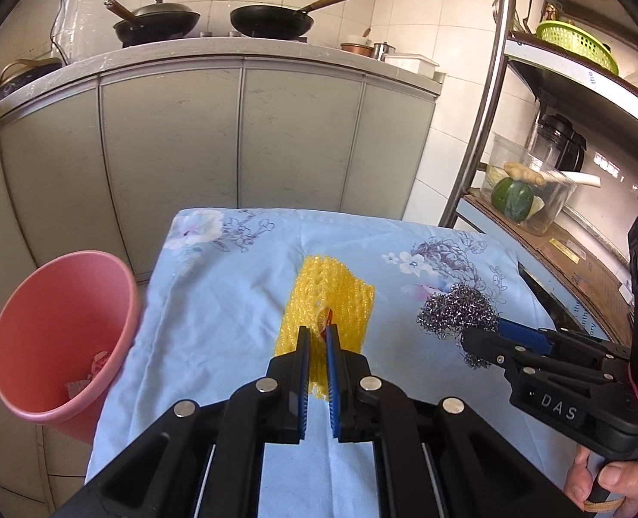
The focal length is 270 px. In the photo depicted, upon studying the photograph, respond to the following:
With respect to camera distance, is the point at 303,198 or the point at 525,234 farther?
the point at 303,198

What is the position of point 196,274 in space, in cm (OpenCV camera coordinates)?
(-12.9, 1.5, 25.8)

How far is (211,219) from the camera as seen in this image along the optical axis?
1.056 feet

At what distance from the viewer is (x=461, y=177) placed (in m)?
0.506

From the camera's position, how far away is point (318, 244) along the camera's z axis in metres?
0.333

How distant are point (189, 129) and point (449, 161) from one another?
0.935m

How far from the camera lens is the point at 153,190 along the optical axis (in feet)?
2.099

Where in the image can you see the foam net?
(327, 296)

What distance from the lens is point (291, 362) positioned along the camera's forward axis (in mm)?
87

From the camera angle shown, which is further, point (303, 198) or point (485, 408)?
point (303, 198)

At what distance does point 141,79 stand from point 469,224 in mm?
862

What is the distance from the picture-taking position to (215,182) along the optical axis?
72.9cm

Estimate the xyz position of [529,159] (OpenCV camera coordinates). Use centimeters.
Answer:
(40.4, -19.6, 36.6)

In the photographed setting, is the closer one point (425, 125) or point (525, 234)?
point (525, 234)

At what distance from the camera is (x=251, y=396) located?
0.066 meters

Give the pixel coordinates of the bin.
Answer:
(57,332)

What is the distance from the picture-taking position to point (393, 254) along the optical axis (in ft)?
1.131

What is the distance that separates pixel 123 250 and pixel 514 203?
3.457 feet

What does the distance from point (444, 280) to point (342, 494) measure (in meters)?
0.278
